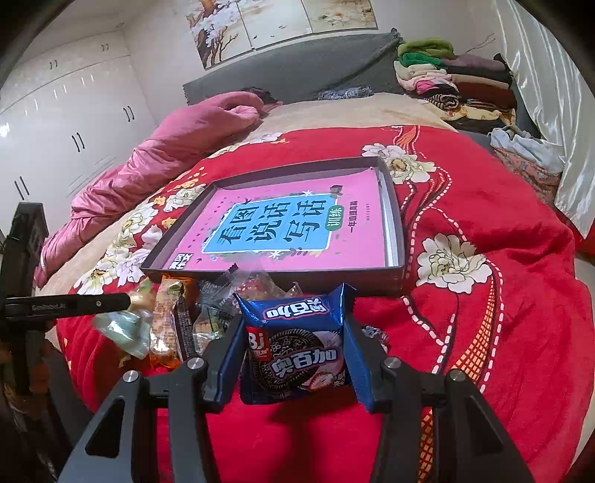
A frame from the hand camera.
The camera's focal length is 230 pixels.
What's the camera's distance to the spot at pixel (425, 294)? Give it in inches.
6.2

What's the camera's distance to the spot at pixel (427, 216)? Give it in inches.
8.1

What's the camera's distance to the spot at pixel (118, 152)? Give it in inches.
69.0

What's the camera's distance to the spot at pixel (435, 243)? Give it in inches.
8.0

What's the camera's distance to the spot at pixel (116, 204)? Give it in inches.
24.1

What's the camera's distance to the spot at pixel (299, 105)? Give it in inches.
54.2

